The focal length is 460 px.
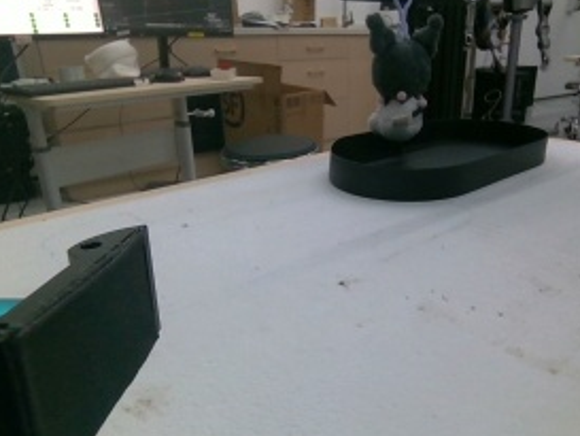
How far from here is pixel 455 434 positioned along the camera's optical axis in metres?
0.163

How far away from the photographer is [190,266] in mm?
304

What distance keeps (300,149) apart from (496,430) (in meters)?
1.295

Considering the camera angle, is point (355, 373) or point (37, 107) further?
point (37, 107)

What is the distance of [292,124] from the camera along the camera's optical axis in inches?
90.60

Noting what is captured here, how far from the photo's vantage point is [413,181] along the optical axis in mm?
392

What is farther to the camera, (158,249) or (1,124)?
(1,124)

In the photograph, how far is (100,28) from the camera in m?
1.664

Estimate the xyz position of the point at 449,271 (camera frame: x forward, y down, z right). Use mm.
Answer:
(278, 33, 99)

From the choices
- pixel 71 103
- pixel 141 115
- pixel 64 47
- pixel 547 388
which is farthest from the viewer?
pixel 141 115

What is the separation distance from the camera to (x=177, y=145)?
2.084 meters

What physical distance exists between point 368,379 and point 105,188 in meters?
2.544

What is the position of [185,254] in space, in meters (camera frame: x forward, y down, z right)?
(0.323, 0.025, -0.070)

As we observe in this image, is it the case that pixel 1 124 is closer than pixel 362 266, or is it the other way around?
pixel 362 266

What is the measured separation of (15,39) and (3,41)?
77 mm

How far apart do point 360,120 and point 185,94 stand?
6.440ft

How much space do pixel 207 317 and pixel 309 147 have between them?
124.8 centimetres

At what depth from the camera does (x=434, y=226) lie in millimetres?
345

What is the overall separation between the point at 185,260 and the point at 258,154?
3.701 feet

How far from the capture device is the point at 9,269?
0.314 meters

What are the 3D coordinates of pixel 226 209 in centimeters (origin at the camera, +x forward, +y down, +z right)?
(40.4, -0.7, -5.4)

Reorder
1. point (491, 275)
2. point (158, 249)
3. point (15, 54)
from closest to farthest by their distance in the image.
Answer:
point (491, 275) → point (158, 249) → point (15, 54)

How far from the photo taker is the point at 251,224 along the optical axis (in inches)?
14.44
